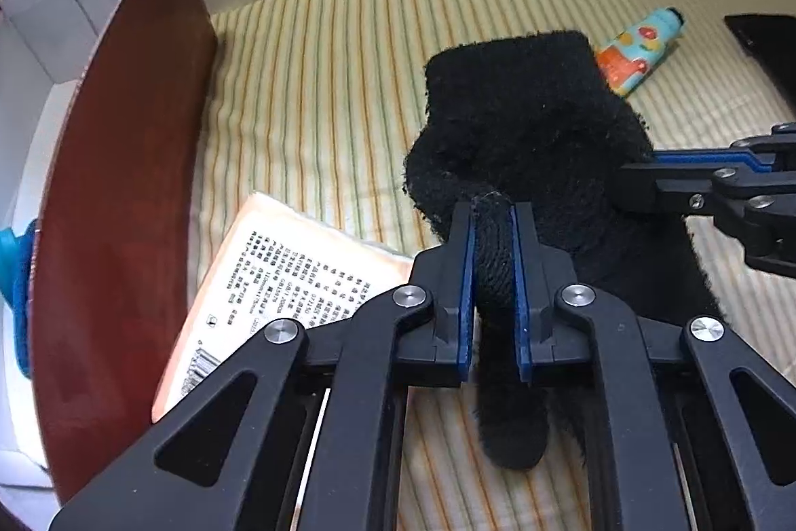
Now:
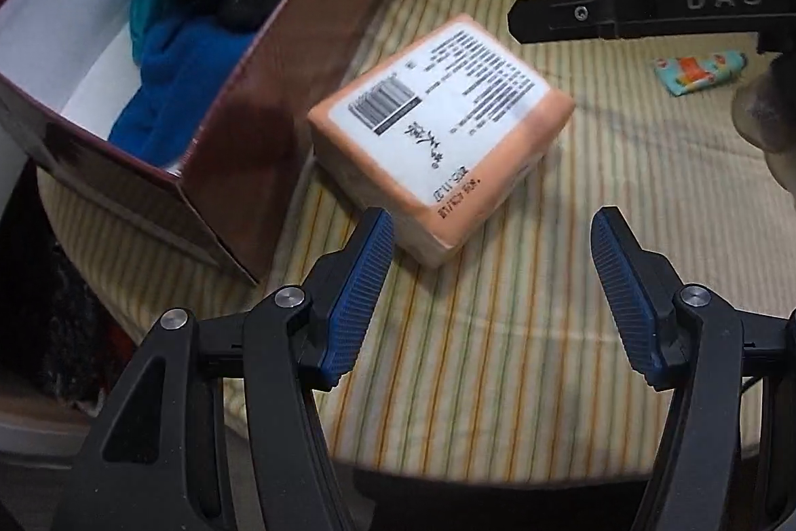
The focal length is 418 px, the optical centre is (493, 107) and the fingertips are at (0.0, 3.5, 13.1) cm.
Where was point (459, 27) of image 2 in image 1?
[250, 224]
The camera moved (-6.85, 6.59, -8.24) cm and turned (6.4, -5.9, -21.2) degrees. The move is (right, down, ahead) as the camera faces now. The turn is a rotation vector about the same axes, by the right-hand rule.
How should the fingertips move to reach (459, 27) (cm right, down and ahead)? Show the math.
Same point in image 1: (250, 224)
Lens distortion: too large to triangulate
Depth ~ 21.6 cm
Right of the camera = (x - centre x) * depth / focal length = (459 - 493) * 21.6 / 418 = -1.8 cm
Down from the camera = (y - centre y) * depth / focal length = (27 - 107) * 21.6 / 418 = -4.1 cm
Offset = (right, down, depth) - fingertips = (-1.8, -4.1, 21.6) - (0.0, 3.5, 13.1) = (-1.8, -7.6, 8.5) cm
Between the fingers? no
